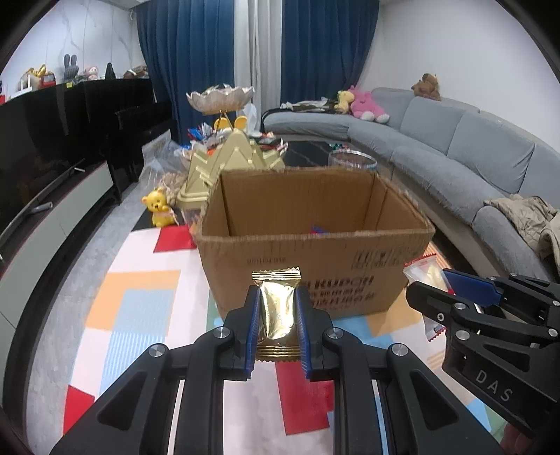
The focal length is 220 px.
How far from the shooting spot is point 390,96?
1794 mm

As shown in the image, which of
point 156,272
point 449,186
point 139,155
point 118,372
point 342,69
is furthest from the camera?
point 342,69

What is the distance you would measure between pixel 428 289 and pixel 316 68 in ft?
9.368

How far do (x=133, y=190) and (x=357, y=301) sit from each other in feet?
6.585

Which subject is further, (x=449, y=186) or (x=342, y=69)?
(x=342, y=69)

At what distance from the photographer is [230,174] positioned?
0.907ft

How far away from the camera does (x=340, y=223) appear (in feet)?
1.120

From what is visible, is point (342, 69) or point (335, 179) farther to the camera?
point (342, 69)

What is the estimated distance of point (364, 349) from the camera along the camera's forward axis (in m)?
0.067

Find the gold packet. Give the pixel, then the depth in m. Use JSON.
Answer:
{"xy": [277, 309], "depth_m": 0.114}

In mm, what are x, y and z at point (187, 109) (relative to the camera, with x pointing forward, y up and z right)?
(2052, 1511, -1056)

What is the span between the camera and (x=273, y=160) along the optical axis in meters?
0.340

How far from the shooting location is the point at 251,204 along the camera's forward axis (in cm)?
30.8

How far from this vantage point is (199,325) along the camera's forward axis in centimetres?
26.2

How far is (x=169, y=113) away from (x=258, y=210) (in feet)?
8.467

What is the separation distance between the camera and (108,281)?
0.309 metres

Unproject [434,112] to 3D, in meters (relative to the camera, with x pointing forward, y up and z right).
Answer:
(1.245, 1.087, 1.360)

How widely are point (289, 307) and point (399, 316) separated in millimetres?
241
